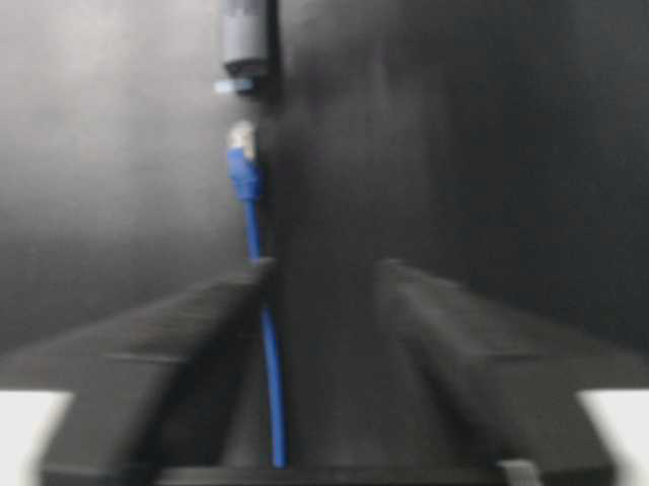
- So how far away from us is pixel (227, 145) in this picture?
- 31.0 centimetres
- So how far away from us is the plug at (240, 142) in this picture?
- 30.2 centimetres
- So how far away from us is pixel (65, 206) in this picture?
- 30.7 centimetres
- So how far away from us is pixel (644, 75) in this picture?
- 31.1 centimetres
- So how far away from us is pixel (237, 239) in this picture?
- 30.0 centimetres
- So how far away from us is pixel (631, 174) in this picture?
- 30.0 centimetres
